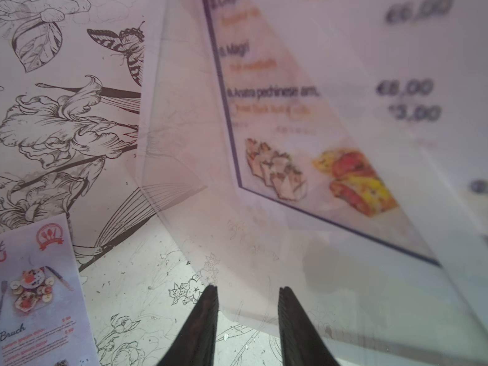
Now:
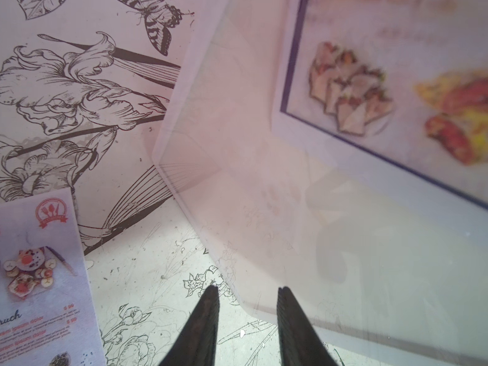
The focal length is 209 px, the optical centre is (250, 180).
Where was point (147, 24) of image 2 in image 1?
[129, 63]
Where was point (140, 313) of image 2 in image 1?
[130, 321]
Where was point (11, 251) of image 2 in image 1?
[16, 272]
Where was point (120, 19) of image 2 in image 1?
[106, 61]
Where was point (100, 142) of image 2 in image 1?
[90, 171]
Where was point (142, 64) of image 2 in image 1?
[126, 99]
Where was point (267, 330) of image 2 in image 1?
[250, 333]
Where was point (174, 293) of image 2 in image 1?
[160, 302]
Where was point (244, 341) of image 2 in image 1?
[228, 344]
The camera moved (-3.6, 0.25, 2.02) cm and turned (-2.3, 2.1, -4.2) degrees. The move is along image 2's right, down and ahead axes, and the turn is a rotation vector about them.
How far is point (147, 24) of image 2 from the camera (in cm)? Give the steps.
Match in image 1: (129, 63)
Lens distortion: small, but non-square pixels can throw off triangulation
Depth by eye: about 22.8 cm
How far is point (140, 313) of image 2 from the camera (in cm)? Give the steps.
Match in image 1: (130, 321)
Lens distortion: small, but non-square pixels can throw off triangulation
Depth by eye: about 17.8 cm
